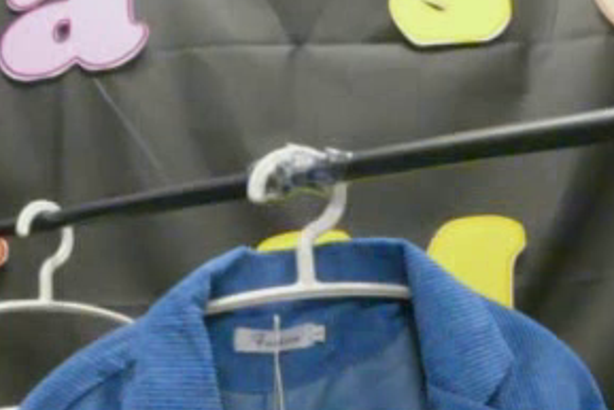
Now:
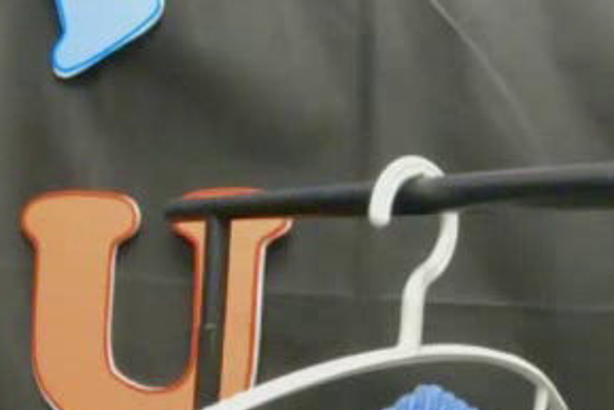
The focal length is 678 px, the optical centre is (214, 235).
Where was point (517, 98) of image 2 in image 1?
[159, 162]
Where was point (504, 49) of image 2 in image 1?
[152, 127]
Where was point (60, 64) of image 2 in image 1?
out of view
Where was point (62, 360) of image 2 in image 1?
out of view
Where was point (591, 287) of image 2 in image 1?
hidden
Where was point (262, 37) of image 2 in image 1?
out of view
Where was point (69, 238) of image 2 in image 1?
out of view
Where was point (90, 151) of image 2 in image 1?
out of view
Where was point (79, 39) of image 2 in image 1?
out of view
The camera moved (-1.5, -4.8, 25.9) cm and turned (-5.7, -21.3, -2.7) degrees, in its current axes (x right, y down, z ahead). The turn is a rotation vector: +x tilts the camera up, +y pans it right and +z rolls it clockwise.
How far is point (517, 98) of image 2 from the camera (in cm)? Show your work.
Same point in image 1: (159, 162)
Lens distortion: too large to triangulate
Estimated depth ≈ 52.2 cm
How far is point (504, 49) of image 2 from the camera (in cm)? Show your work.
Same point in image 1: (152, 127)
Lens distortion: too large to triangulate
Estimated depth ≈ 53.0 cm
